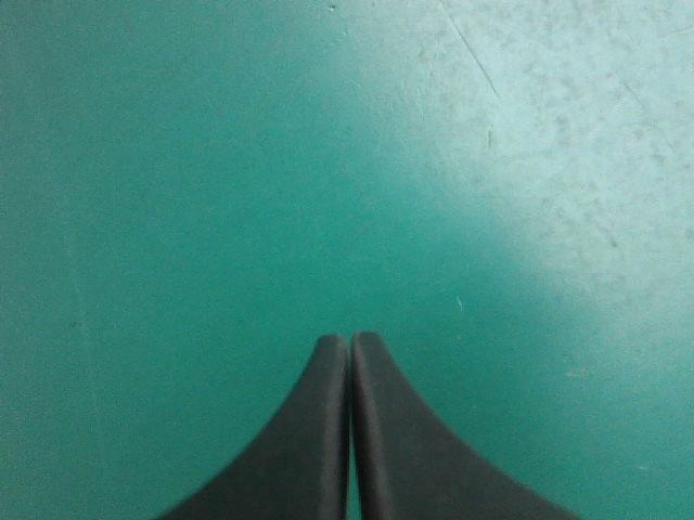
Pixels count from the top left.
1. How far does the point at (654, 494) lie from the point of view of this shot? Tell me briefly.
From where the picture was taken, the point at (654, 494) is about 20.2 centimetres away.
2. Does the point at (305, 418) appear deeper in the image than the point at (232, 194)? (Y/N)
N.
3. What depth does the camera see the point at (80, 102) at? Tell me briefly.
The camera is separated from the point at (80, 102) by 26.5 centimetres.
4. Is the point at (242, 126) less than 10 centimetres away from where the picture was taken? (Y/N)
N.
